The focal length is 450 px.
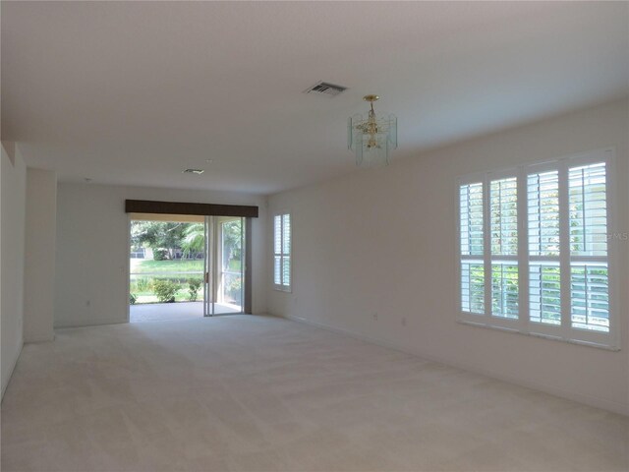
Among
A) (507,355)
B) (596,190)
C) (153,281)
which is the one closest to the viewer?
(596,190)

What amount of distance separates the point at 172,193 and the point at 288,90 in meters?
5.87

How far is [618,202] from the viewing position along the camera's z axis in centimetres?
362

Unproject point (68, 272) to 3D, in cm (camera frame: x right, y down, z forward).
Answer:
(-427, 64, 785)

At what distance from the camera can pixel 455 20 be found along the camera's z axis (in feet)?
7.84

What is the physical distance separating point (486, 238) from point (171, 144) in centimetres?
356

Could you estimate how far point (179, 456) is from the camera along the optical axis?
2.85 metres

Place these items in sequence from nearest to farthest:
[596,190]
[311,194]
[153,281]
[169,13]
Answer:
[169,13] → [596,190] → [311,194] → [153,281]

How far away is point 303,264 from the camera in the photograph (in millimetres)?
8336

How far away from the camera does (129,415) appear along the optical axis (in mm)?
3557

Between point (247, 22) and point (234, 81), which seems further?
point (234, 81)

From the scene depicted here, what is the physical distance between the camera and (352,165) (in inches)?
252

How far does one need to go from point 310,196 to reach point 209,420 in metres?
5.20

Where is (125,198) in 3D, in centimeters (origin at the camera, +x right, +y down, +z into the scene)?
(-346, -69, 828)

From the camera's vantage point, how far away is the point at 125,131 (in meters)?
4.52

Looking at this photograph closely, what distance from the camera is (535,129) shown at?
4.32m

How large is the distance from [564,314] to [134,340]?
5.52 m

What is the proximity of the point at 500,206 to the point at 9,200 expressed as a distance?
4.86m

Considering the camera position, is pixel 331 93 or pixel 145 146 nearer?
pixel 331 93

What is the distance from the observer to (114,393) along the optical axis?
4102 mm

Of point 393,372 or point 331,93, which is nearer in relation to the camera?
point 331,93

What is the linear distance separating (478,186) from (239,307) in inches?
240

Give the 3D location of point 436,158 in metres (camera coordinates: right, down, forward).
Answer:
(1.46, -0.92, 5.41)
